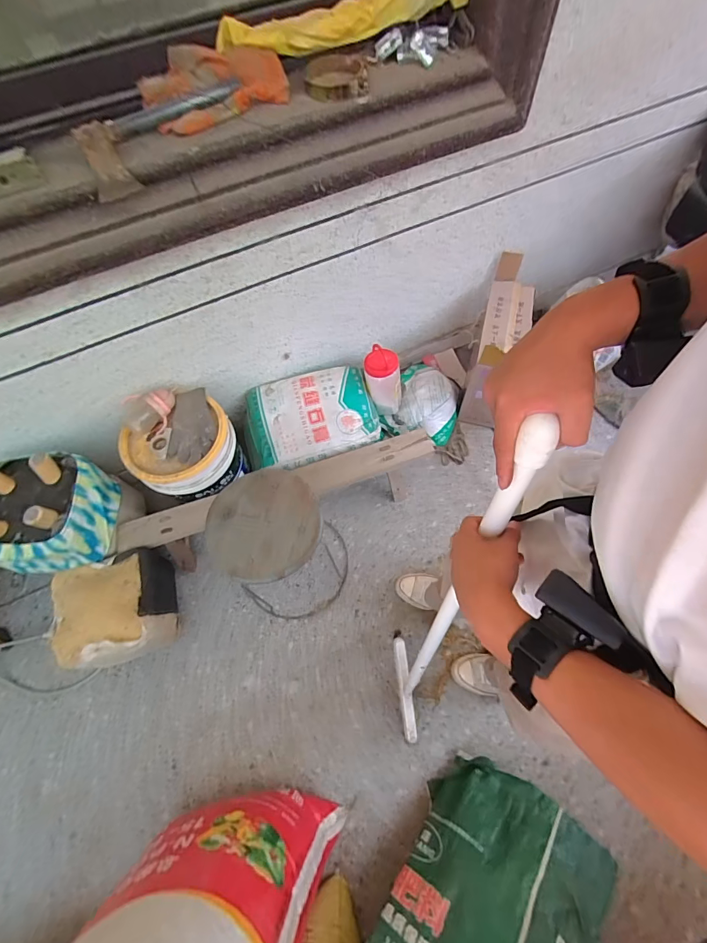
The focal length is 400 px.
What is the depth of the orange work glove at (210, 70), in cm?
69.5
